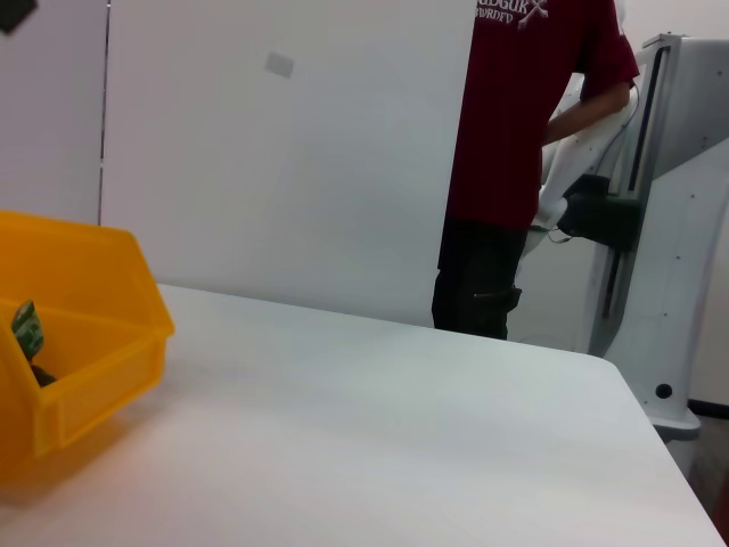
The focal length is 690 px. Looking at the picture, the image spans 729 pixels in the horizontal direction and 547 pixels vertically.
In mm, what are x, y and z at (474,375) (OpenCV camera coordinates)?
(107, 90, 634)

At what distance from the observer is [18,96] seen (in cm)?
65.3

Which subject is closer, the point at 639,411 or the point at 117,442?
the point at 117,442

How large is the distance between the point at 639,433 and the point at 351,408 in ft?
0.747

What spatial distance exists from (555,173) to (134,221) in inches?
49.74

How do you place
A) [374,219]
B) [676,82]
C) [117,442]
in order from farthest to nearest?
1. [676,82]
2. [374,219]
3. [117,442]

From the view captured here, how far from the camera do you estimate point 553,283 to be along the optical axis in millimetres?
2580

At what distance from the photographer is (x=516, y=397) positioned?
1.949 ft

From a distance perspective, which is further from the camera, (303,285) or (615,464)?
(303,285)

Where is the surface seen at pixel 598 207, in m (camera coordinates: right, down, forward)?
(0.650, -0.185, 1.881)

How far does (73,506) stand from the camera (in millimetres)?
363

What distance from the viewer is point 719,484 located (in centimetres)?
224.8

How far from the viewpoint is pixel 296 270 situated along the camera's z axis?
0.808 m

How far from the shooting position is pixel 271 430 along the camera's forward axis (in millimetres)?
478

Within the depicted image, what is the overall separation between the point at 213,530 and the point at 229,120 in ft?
1.733

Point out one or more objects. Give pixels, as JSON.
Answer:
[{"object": "person", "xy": [517, 158]}]

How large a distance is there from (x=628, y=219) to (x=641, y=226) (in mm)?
39

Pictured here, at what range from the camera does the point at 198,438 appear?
0.454 m
